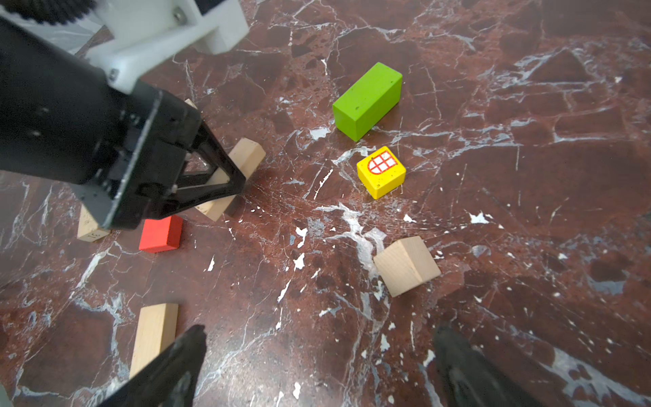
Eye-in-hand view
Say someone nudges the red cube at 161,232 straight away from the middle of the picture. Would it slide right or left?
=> left
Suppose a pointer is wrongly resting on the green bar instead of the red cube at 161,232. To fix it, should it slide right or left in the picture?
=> left
